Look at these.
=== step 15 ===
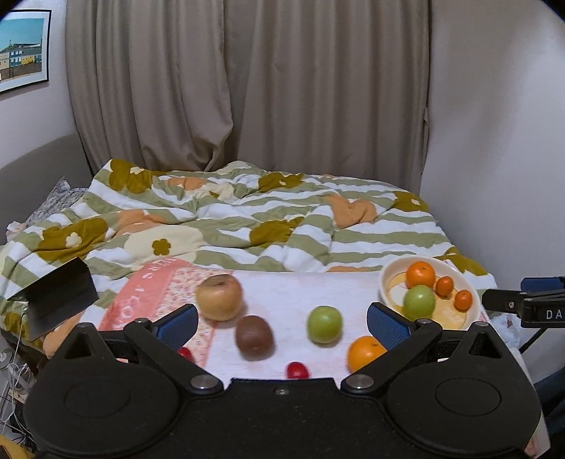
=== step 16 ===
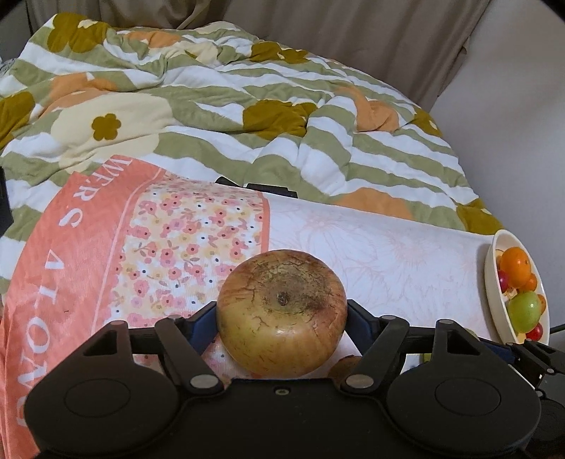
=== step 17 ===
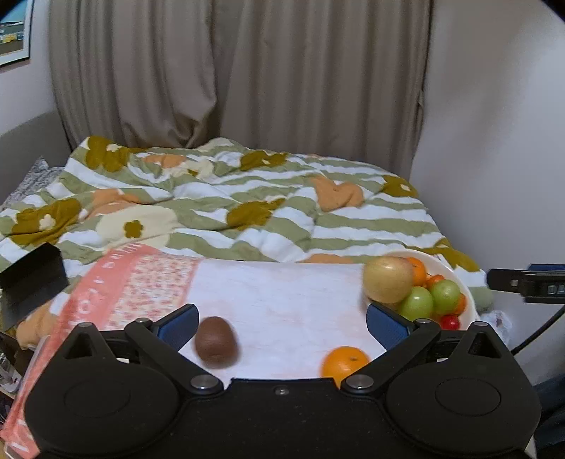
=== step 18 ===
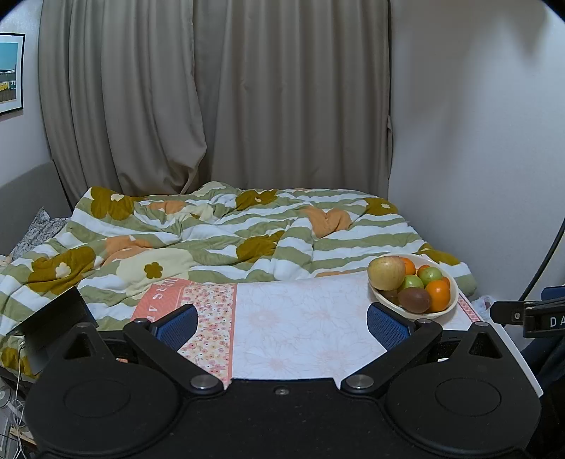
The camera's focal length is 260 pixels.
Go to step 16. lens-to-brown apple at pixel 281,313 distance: 115 mm
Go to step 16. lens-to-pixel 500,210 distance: 728 mm
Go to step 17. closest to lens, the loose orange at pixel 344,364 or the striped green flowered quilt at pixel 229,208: The loose orange
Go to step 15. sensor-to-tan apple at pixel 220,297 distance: 360 mm
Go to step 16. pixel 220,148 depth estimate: 488 mm
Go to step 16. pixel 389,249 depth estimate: 238 mm
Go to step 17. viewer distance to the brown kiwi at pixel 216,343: 275 mm
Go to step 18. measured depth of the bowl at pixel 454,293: 450 mm
